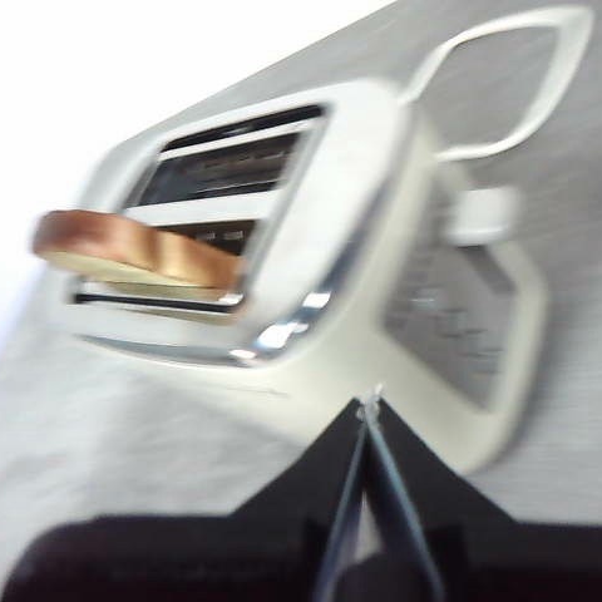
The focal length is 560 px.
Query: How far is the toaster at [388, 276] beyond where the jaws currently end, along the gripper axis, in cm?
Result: 10.1
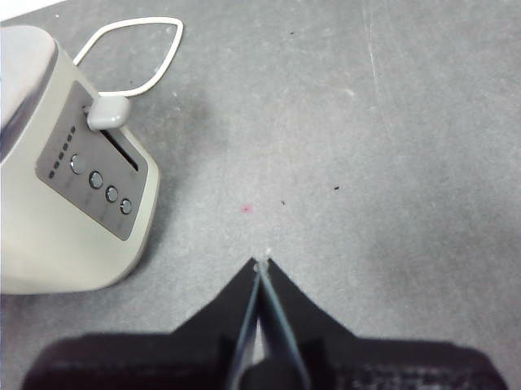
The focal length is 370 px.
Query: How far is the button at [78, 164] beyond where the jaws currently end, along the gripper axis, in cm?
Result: 13.3
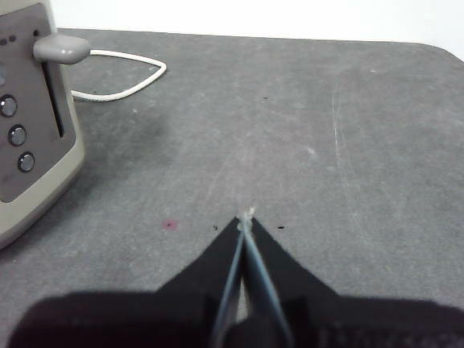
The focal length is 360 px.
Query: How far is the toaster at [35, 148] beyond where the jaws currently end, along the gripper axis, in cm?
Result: 11.8
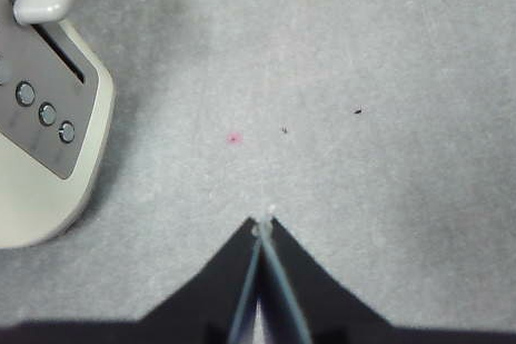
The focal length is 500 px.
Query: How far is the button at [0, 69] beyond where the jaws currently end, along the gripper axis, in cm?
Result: 13.2
